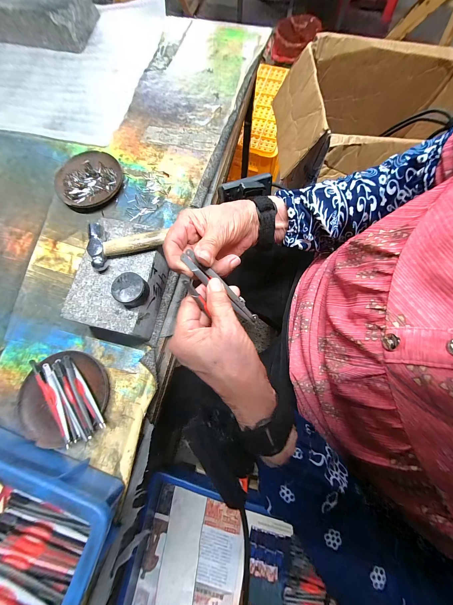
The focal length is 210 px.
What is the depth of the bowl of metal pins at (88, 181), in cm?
37.5
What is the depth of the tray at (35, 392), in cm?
27.8
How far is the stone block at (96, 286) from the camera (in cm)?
29.8
